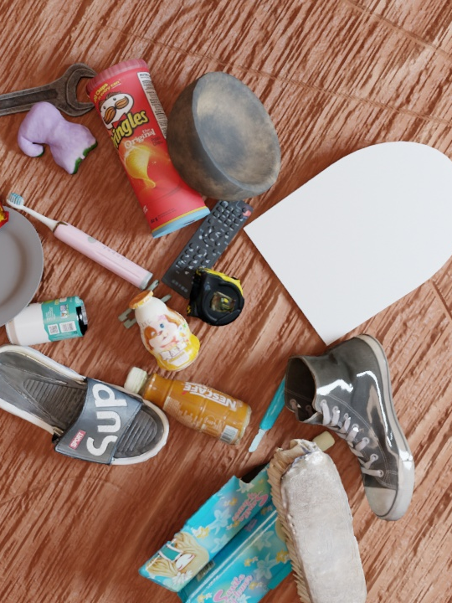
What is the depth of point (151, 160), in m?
0.951
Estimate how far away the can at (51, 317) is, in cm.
101.9
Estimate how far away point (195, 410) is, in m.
0.979
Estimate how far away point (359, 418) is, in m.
0.917
